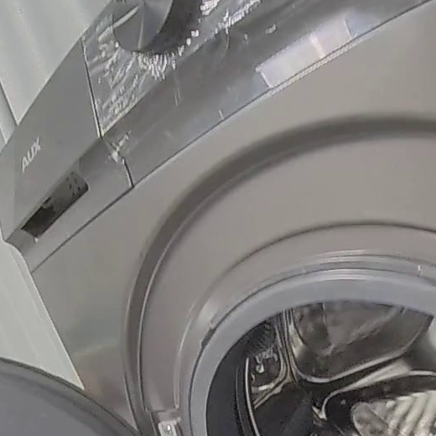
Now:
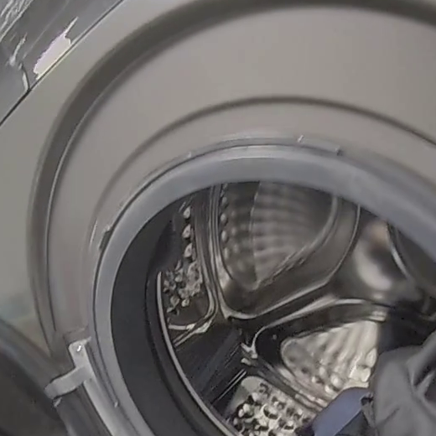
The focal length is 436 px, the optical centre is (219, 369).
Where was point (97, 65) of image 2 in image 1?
[206, 174]
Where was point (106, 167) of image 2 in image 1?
[207, 267]
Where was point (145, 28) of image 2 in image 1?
[256, 143]
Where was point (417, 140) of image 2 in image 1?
out of view
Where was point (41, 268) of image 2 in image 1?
[133, 350]
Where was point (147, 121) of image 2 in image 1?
[253, 230]
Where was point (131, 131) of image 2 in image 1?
[235, 236]
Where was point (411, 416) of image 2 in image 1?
out of view
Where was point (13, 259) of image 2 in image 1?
[105, 339]
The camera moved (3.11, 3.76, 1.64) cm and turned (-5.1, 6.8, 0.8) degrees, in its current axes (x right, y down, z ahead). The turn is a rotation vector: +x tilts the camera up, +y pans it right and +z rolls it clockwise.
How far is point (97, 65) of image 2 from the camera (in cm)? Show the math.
In image 1: (206, 174)
Lens distortion: too large to triangulate
Depth by eye ≈ 21.4 cm
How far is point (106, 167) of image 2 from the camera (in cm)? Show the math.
In image 1: (207, 267)
Lens distortion: too large to triangulate
Depth by eye ≈ 26.6 cm
